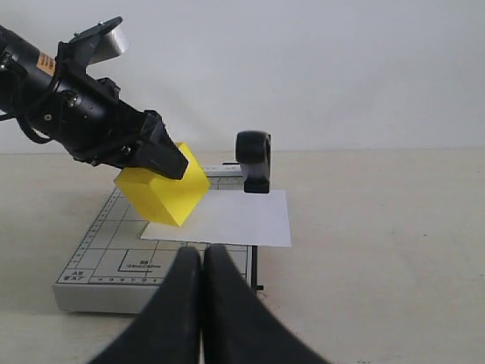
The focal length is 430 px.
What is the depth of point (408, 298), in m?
0.388
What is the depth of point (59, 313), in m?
0.405
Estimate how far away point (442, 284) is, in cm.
40.0
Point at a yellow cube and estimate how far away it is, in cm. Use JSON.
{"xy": [163, 200], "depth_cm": 41.0}
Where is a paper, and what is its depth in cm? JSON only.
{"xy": [228, 216], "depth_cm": 46.2}
